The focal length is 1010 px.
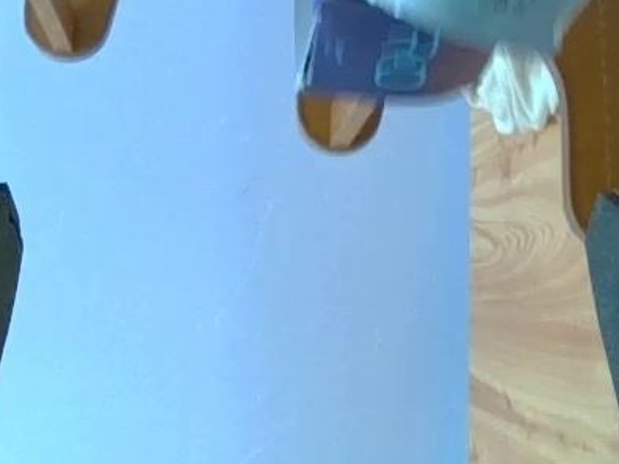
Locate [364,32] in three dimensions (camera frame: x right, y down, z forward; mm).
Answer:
(10, -36, 181)

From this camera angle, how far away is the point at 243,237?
0.896 meters

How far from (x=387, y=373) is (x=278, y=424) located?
0.340 ft

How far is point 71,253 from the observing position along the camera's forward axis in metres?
0.883

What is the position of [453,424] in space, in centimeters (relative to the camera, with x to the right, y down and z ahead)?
(12.4, 16.2, 90.1)

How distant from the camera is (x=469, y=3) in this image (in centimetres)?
14.5

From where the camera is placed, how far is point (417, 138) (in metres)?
0.907

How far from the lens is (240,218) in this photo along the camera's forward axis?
2.941 feet

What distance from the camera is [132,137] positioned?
0.890 meters

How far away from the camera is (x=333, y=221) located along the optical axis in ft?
2.956

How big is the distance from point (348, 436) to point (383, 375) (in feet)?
0.195

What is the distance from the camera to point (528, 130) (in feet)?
2.294

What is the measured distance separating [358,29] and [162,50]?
0.739 metres

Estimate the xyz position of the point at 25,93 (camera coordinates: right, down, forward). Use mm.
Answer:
(-250, -123, 881)

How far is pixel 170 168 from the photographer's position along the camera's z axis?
0.893 meters
